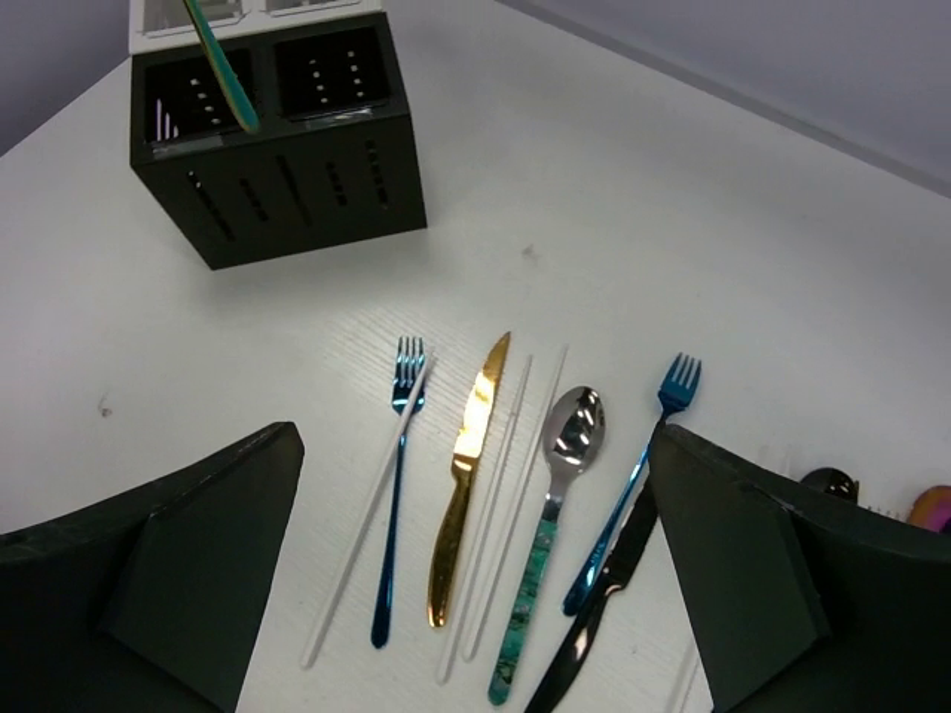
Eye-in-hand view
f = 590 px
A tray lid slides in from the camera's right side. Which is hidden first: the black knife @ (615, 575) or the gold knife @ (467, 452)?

the black knife

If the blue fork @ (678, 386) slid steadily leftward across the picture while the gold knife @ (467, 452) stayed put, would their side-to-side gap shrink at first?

yes

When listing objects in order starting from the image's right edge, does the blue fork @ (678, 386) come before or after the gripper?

before

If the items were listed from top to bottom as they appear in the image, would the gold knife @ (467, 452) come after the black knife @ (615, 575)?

no

